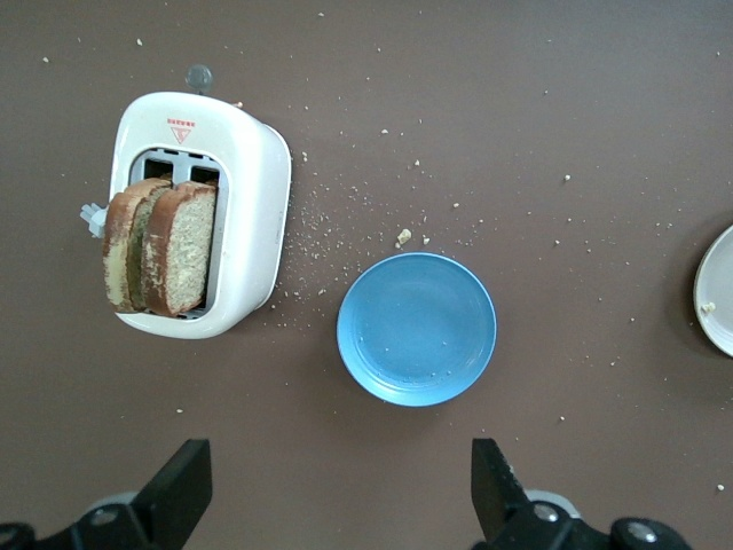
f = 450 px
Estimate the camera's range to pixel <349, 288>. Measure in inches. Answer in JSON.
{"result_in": 22.2}
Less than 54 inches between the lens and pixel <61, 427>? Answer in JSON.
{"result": true}
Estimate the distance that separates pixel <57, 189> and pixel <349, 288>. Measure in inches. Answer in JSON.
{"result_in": 15.0}
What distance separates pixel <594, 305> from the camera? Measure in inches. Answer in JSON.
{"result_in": 22.3}
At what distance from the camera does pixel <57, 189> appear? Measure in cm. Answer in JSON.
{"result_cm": 54.3}
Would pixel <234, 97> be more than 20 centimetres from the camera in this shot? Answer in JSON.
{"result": true}
